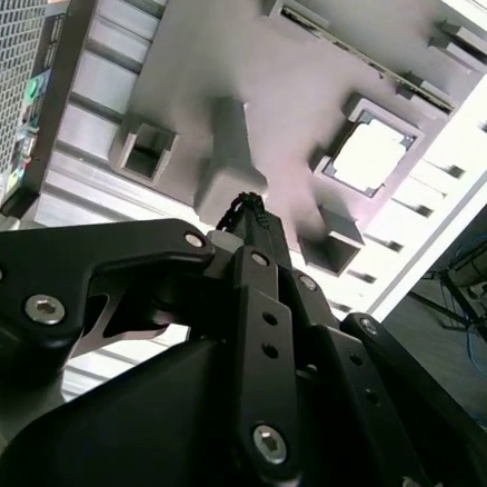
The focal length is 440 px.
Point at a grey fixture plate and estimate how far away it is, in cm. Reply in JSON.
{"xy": [218, 48], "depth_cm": 30.0}
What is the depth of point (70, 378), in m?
0.480
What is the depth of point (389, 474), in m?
0.069
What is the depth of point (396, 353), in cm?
11.5
